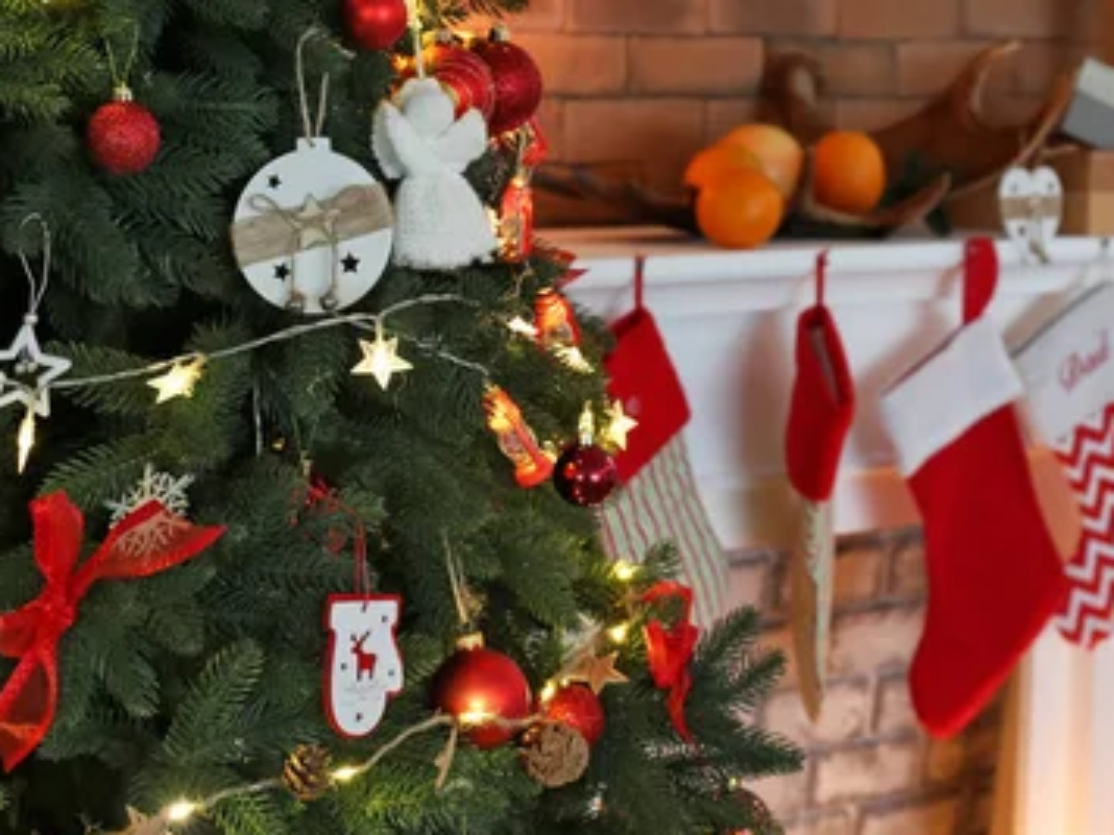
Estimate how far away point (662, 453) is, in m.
2.213
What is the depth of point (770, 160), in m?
2.426
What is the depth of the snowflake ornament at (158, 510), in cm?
138.4
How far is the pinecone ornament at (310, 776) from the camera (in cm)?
142.7
